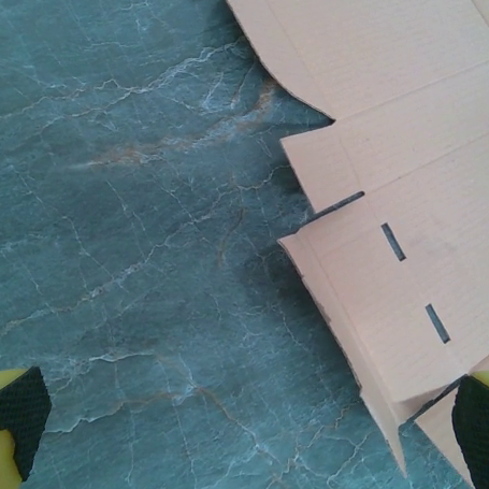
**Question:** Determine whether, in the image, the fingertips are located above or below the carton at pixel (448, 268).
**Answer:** The fingertips appear below the carton at pixel (448, 268) in the image.

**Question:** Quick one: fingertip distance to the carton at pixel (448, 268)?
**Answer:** About 16.2 centimetres from the carton at pixel (448, 268).

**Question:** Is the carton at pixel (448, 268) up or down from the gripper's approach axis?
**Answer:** The gripper should go down.

